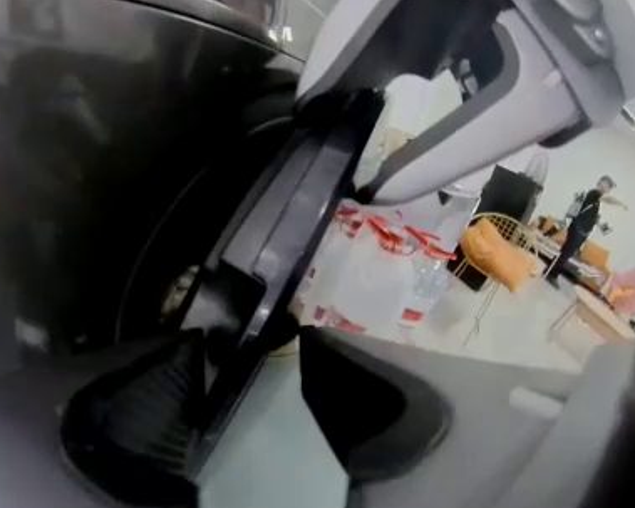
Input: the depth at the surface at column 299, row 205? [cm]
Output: Close to 9.9 cm.
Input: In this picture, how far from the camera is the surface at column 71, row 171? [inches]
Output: I'd estimate 2.6 in.
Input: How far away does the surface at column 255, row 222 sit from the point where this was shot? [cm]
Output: Roughly 9.5 cm.
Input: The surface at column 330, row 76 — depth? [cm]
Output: Looks like 9.1 cm.
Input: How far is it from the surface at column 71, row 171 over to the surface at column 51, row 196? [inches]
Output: Best guess: 0.5 in.
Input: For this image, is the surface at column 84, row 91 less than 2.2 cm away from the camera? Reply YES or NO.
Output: NO
